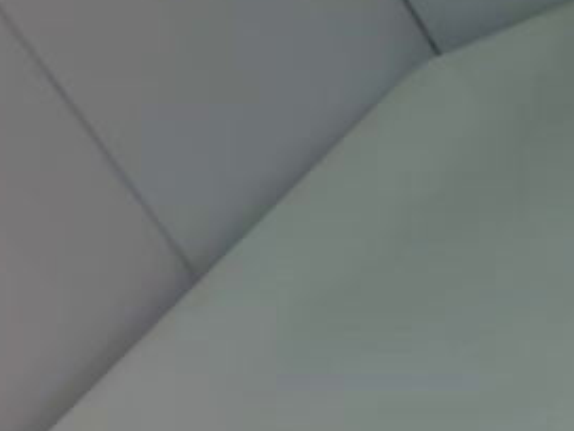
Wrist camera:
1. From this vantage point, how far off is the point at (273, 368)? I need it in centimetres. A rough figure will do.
I'd estimate 82 centimeters.
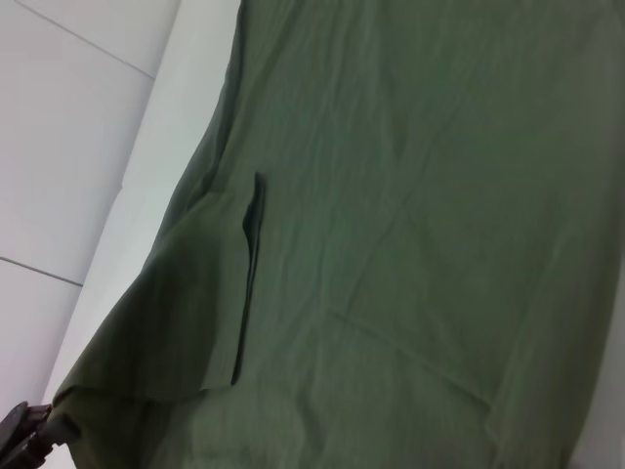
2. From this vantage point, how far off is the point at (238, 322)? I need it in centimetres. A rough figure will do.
I'd estimate 44 centimeters.
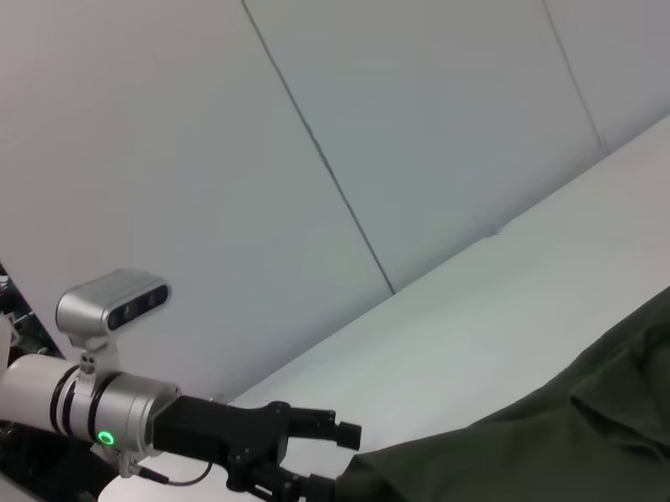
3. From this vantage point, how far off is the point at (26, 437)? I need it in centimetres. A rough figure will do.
I'd estimate 160 centimeters.
